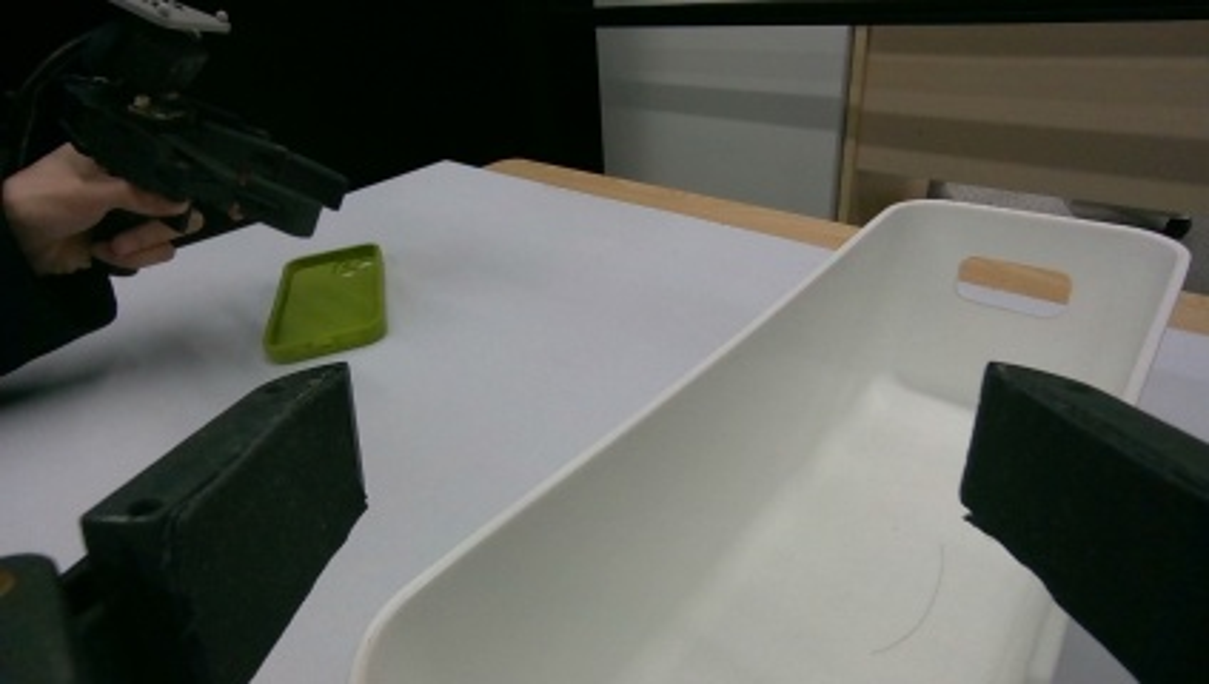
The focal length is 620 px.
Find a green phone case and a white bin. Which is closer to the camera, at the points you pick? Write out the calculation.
Green phone case: at (329, 306), depth ≈ 44.6 cm
White bin: at (745, 548), depth ≈ 23.0 cm
Compare the depths: 23.0 < 44.6
Answer: white bin
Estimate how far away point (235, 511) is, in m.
0.062
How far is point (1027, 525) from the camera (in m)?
0.081
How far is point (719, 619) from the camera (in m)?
0.208
